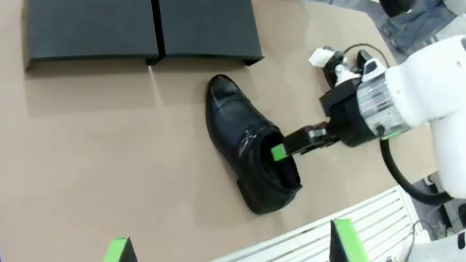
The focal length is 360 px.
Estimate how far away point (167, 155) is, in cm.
58.3
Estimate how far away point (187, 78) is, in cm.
66.9
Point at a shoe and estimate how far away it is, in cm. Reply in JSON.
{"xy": [244, 136], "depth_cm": 58.6}
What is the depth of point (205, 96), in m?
0.667
